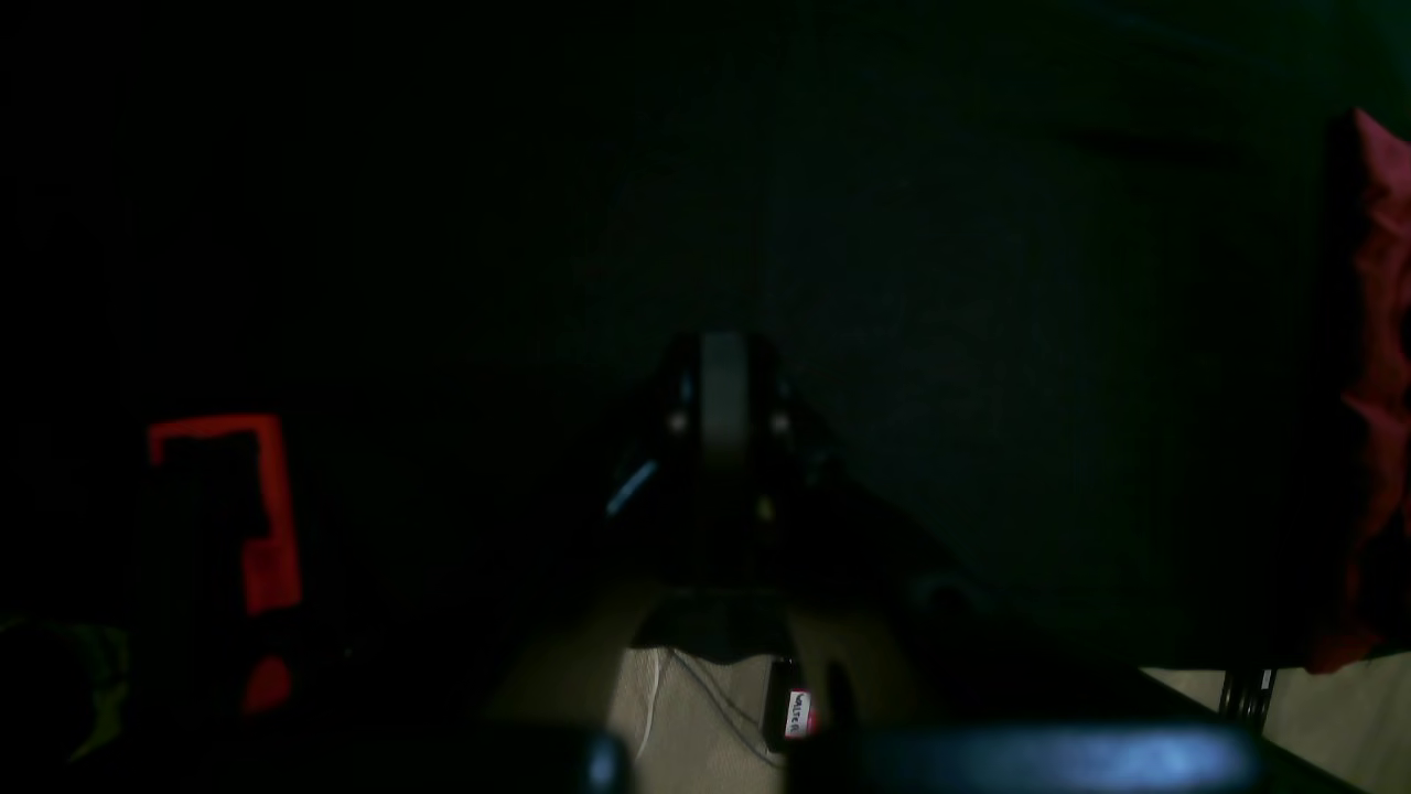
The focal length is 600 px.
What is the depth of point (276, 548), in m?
0.17
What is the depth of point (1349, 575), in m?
0.25
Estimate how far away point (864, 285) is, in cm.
20.6
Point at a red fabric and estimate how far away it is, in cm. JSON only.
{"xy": [1379, 393], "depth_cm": 24.1}
